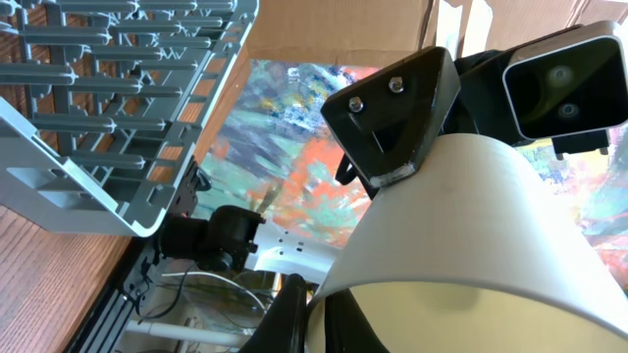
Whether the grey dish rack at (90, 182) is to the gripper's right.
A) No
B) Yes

A

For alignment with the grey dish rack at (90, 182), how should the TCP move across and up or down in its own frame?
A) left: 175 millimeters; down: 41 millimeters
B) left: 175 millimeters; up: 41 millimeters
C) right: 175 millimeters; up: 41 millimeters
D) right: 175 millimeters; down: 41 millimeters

A

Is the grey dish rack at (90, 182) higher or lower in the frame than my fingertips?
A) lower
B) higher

B

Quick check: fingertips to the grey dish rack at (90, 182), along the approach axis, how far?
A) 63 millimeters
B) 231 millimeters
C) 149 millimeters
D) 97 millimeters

C

